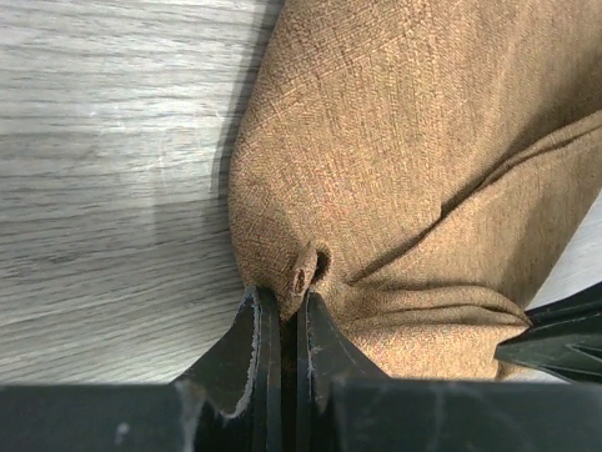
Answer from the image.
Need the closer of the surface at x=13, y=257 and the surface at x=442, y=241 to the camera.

The surface at x=13, y=257 is closer to the camera.

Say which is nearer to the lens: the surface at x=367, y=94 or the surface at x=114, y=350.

The surface at x=114, y=350 sits closer.

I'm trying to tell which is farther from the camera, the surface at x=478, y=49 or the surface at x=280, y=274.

The surface at x=478, y=49 is further.

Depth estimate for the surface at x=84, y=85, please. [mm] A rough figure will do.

The camera is 114 mm from the surface at x=84, y=85.

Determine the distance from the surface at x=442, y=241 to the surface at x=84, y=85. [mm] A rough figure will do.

About 156 mm, straight-line.

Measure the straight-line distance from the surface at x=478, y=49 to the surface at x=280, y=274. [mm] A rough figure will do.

Estimated: 127 mm.

